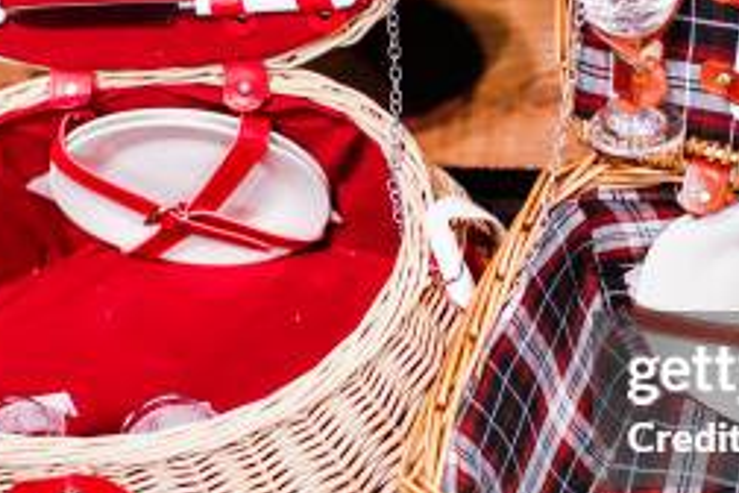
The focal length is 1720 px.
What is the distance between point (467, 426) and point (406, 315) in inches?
5.3

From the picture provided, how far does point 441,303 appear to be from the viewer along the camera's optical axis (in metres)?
1.38

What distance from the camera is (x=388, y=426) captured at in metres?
1.35

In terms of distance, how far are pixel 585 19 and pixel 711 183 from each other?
161 millimetres

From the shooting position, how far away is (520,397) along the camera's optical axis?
4.22 ft

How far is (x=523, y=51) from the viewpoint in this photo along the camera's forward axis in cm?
181

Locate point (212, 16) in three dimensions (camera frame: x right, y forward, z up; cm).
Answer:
(-13, 146, 20)

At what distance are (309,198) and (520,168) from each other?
260 mm

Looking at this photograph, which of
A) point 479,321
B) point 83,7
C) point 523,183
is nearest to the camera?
point 479,321

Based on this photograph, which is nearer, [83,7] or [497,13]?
[83,7]

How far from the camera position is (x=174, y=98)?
1.53m

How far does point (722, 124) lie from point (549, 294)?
19 cm

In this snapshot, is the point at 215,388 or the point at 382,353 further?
the point at 215,388

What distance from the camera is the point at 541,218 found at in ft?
4.33

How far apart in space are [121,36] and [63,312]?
28 centimetres

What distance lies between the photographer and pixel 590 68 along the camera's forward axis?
1.33 metres

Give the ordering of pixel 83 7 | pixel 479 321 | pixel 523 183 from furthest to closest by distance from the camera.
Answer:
pixel 523 183, pixel 83 7, pixel 479 321

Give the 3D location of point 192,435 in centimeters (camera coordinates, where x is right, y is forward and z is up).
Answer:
(-13, 124, -13)

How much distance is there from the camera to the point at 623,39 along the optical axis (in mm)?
1268

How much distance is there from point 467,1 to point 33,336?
2.01ft

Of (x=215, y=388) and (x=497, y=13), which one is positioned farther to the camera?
(x=497, y=13)

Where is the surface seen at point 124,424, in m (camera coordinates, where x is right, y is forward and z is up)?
(-0.22, 1.53, -0.16)

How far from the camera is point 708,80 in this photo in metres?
1.30
